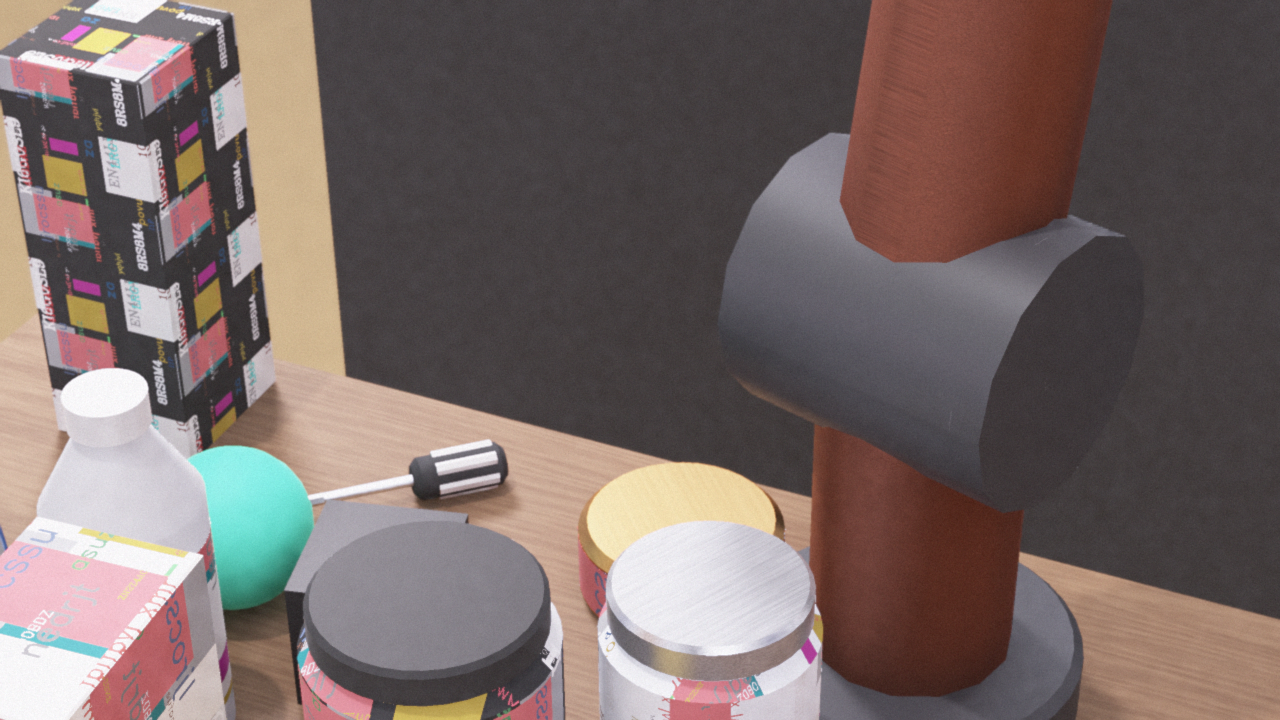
Weighing the jar at (431, 629) against the spot at (201, 354) for camera distance, the nearer is the jar at (431, 629).
Depth comparison of the screwdriver at (438, 474) and the spot at (1076, 557): the farther is the spot at (1076, 557).
The distance between the lens and the box at (141, 207) is 0.989 m.
